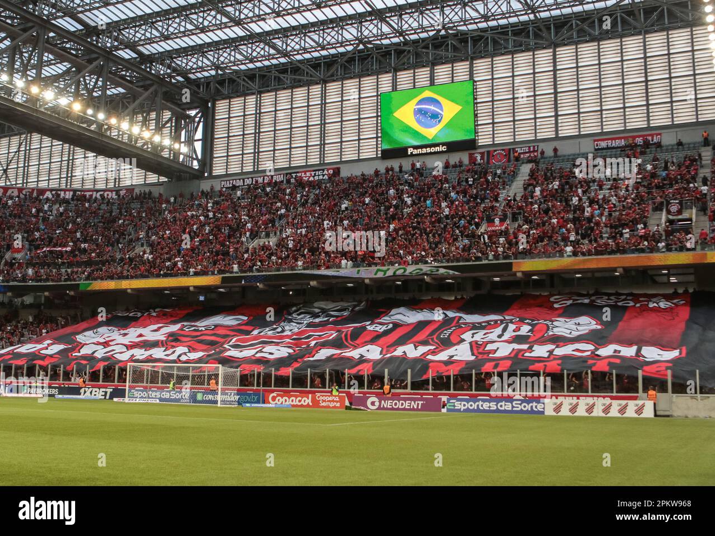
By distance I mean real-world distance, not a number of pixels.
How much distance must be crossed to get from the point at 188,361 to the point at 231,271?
1066 centimetres

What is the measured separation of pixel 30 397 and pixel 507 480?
127 ft

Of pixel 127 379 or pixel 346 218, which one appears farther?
pixel 346 218

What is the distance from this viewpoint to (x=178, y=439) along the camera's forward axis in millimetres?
15548

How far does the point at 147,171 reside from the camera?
6574 centimetres

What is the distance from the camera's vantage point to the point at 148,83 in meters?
61.4

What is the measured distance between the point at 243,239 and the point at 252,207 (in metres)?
3.99

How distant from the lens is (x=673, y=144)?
49582 mm

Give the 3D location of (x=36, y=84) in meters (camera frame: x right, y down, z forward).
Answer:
(-22.11, -12.60, 47.89)

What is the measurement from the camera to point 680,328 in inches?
1471

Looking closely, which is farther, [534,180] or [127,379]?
[534,180]

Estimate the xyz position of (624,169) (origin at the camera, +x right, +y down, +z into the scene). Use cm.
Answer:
(1865, -692, 4879)

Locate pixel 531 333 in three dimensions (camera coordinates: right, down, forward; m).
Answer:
(9.82, 3.69, 39.41)

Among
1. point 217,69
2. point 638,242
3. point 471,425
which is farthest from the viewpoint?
point 217,69

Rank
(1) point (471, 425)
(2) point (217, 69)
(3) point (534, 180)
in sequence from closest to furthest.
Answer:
(1) point (471, 425) → (3) point (534, 180) → (2) point (217, 69)

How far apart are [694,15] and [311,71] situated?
30.1 meters

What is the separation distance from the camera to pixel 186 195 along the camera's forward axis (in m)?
65.1

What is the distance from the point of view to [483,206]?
1965 inches

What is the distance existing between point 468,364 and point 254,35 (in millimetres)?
33176

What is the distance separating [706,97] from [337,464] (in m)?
47.9

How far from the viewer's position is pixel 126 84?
58.1 m

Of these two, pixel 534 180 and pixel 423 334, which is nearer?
pixel 423 334

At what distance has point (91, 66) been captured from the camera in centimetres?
5233
